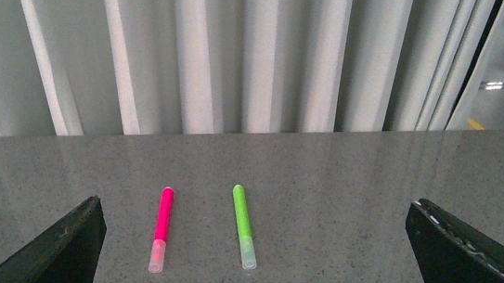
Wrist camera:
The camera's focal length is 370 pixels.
If a box is put right beside the lime green pen at (246,241) on its left-hand side in the picture, is it horizontally closer to the pink pen at (159,246) than the lime green pen at (246,241) is? Yes.
Project the centers of the lime green pen at (246,241) and the pink pen at (159,246) onto the image's horizontal axis. Which end of the resulting interval, right or left, comes from the pink pen at (159,246)? Left.
